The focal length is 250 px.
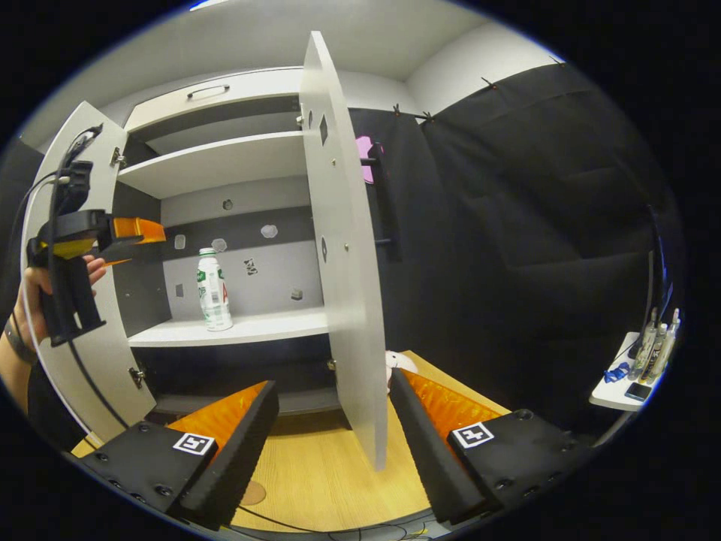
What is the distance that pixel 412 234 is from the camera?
3.363 ft

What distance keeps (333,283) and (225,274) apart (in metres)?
0.50

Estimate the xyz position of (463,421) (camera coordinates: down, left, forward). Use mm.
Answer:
(74, -49, 79)

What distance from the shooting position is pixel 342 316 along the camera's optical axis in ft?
0.97

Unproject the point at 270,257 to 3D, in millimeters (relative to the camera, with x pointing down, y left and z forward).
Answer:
(-48, 278, 709)

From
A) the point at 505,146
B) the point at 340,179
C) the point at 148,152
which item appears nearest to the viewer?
the point at 340,179

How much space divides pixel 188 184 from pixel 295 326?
545 mm

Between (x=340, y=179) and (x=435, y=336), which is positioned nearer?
(x=340, y=179)

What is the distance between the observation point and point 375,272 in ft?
0.64

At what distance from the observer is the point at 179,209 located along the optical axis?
591 millimetres

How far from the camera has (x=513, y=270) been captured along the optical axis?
81.7 centimetres

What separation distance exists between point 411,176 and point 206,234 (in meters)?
0.90

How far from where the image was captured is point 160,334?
15.86 inches

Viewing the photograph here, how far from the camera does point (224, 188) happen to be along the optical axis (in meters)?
0.64

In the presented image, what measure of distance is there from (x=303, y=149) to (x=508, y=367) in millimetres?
1160

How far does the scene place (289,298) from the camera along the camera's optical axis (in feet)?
2.41

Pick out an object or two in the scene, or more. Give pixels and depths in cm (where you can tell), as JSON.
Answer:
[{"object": "wooden floor", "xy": [324, 473]}, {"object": "bottle", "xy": [213, 291], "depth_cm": 45.9}, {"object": "small white table", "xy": [619, 388]}]

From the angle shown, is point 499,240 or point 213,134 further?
point 499,240
